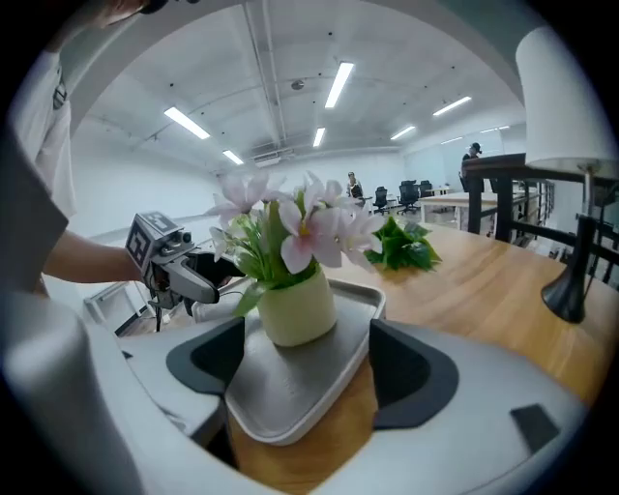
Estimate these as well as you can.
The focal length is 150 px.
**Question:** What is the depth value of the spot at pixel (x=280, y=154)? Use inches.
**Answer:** 177.0 inches from the camera.

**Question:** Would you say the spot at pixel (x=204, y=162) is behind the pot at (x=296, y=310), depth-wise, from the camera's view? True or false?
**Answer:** true

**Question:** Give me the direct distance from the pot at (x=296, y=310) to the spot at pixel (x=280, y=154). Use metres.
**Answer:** Approximately 5.526 metres.

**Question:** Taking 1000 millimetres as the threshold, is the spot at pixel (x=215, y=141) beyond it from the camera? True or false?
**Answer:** true

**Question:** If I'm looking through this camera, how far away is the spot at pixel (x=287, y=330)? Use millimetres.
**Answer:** About 154 millimetres from the camera.

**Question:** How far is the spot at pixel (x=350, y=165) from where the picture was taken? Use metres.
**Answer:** Looks like 4.889 metres.

